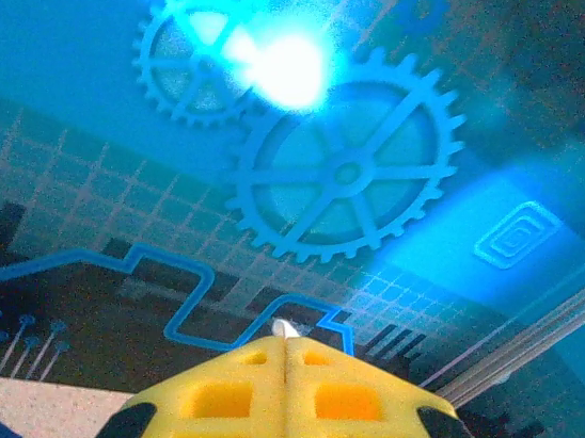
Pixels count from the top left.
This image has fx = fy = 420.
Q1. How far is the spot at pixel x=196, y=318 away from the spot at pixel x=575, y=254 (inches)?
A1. About 24.9 inches.

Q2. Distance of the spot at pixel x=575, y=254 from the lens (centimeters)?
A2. About 71.3 centimeters.

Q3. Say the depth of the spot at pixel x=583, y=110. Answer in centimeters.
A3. About 50.9 centimeters.

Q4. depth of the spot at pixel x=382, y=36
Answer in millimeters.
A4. About 388 millimeters.

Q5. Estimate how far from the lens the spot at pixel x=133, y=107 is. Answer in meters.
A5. About 0.372 meters.

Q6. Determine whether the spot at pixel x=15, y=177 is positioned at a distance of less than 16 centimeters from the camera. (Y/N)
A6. N.

